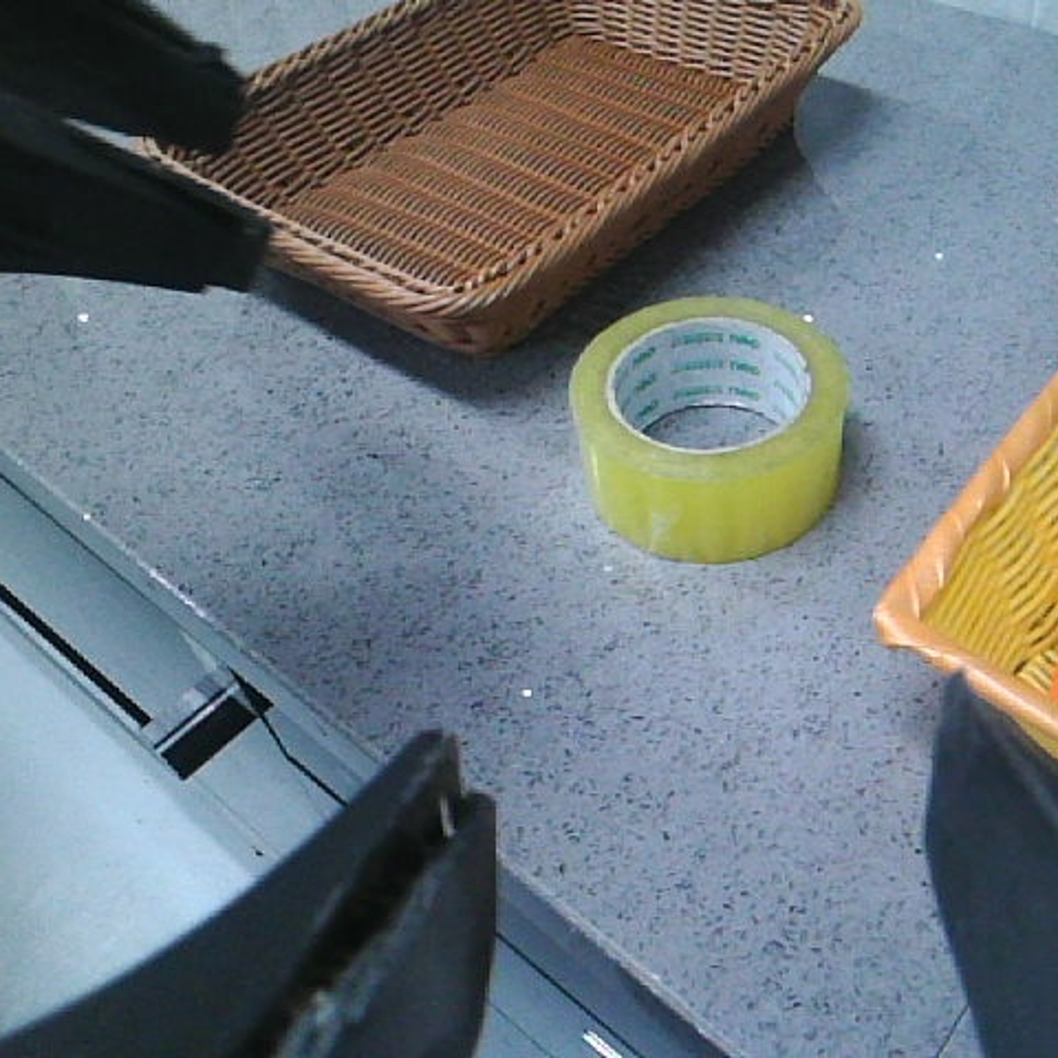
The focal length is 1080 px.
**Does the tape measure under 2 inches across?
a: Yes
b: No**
b

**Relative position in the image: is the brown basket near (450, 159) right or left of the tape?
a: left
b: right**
a

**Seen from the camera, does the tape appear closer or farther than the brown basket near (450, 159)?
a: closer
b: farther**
a

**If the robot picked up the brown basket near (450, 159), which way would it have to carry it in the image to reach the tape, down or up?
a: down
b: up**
a

